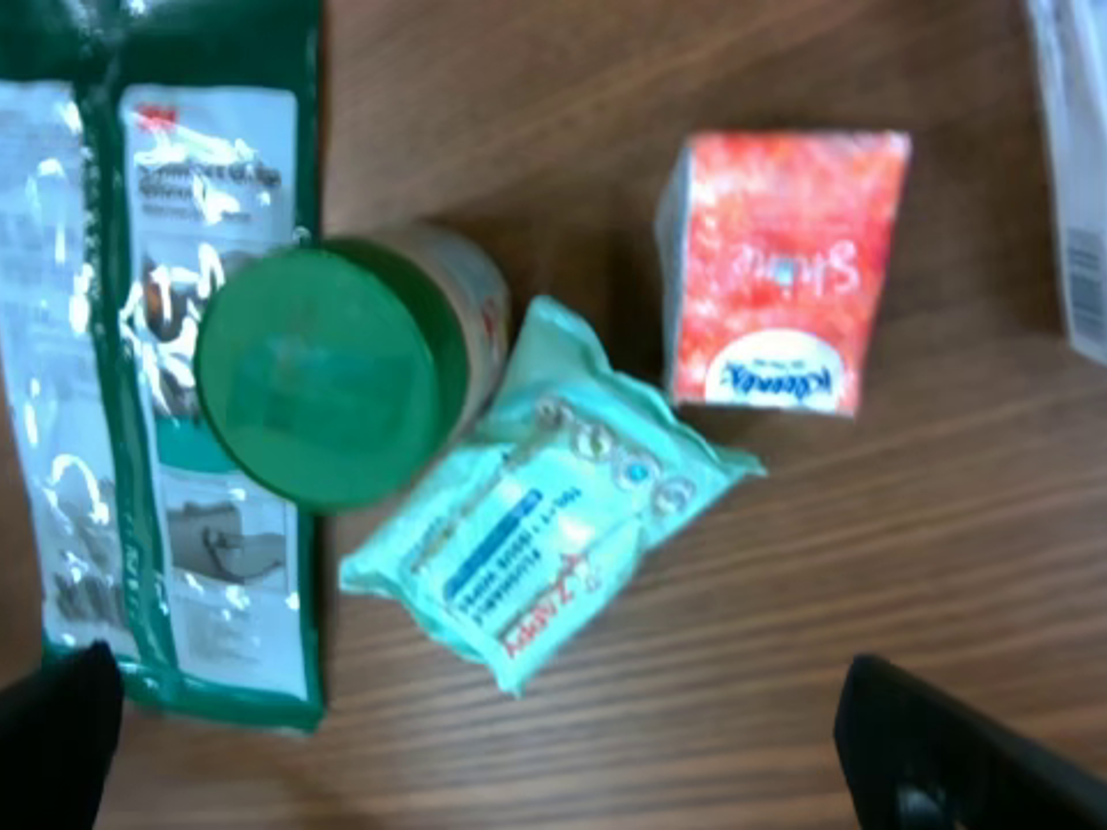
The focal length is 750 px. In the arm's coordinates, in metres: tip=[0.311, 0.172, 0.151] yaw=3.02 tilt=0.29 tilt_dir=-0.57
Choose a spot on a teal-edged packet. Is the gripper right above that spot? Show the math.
Teal-edged packet: pixel (580, 476)
Going straight down, the gripper lands at: (599, 400)
Offset right in the image ≈ -0.004 m
Offset up in the image ≈ -0.023 m
Image right, in the arm's axes = (cos(yaw), sin(yaw)) = (cos(3.02), sin(3.02)) = (-0.993, 0.121)
Image up, in the arm's axes = (-sin(yaw), cos(yaw)) = (-0.121, -0.993)
Move = offset right * image right + offset up * image up = -0.004 * (-0.993, 0.121) + (-0.023) * (-0.121, -0.993) = (0.007, 0.022) m
Target = tip + move = (0.311, 0.172) + (0.007, 0.022) = (0.318, 0.194) m
Length of the move = sqrt(0.007^2 + 0.022^2) = 0.023 m
Lined up (within 0.02 m)? 0.023 >= 0.02, so no
